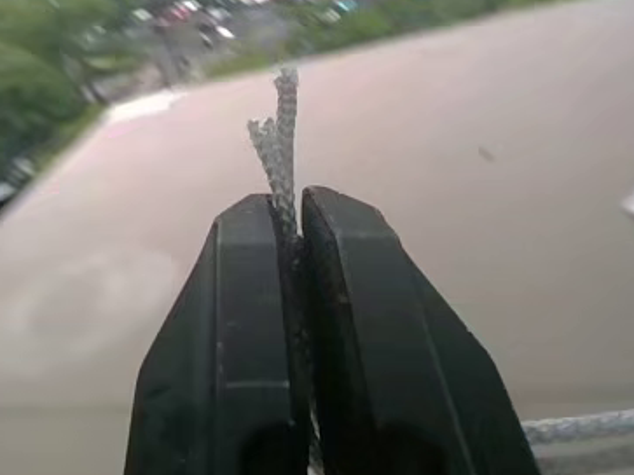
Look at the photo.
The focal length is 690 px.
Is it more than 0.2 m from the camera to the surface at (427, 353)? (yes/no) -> No
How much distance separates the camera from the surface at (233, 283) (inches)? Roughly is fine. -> About 3 in
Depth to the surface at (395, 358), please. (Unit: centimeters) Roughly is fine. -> About 7 cm
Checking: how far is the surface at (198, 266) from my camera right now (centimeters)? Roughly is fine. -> About 8 cm
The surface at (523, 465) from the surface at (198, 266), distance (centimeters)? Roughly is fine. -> About 4 cm
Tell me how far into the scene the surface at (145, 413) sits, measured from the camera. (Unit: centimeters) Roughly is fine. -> About 6 cm
